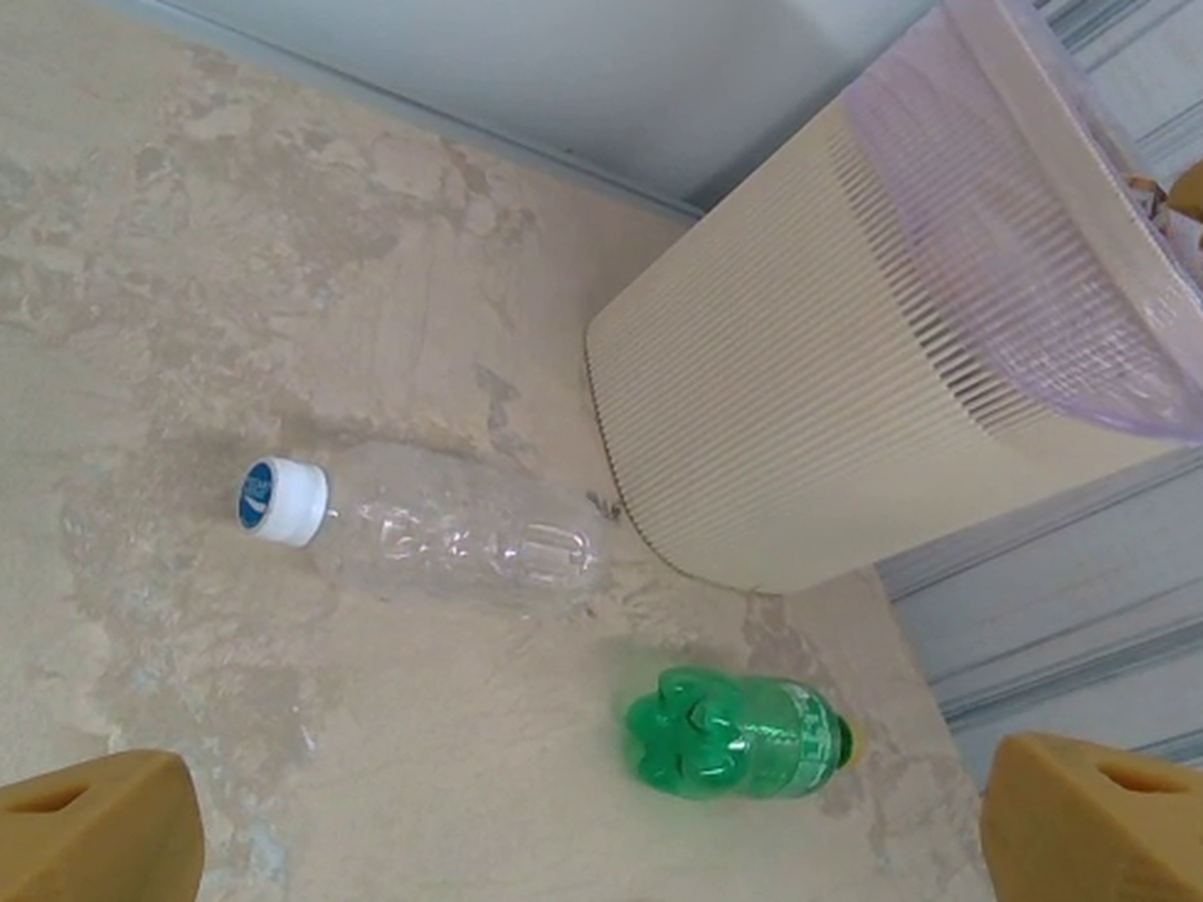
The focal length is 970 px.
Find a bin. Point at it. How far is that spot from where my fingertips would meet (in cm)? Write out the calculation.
Where the fingertips would meet: pixel (582, 783), depth ≈ 9.4 cm
Bin: pixel (856, 390), depth ≈ 45.6 cm
Forward = object depth − fingertip depth = 45.6 − 9.4 = 36.2 cm
Right of the fingertips ≈ 13.3 cm
Down from the fingertips ≈ -5.4 cm
Total distance = √(forward² + right² + down²) = √(36.2² + 13.3² + (-5.4)²) = 38.9 cm
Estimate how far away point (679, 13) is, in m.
0.742
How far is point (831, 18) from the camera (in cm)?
80.1
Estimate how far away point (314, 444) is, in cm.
42.5
